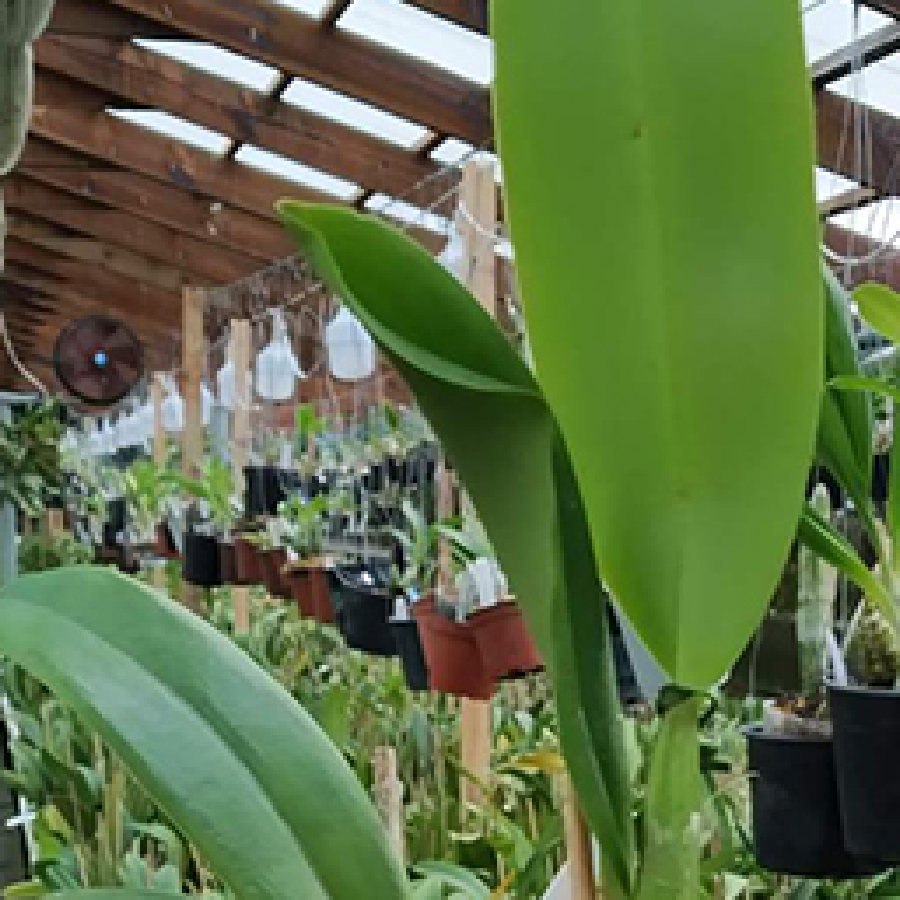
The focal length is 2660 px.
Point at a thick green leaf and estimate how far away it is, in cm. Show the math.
Location: (495, 481)
Edges: (348, 208), (628, 880)
Apparent size = sqrt((628 - 348)**2 + (880 - 208)**2) = 728 px
True size ~ 16.2 cm
Depth = focal length * true size / apparent size = 2660 * 16.2 / 728 = 59.2 cm
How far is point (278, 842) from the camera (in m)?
0.60
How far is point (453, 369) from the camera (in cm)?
57.5
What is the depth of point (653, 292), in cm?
54.6
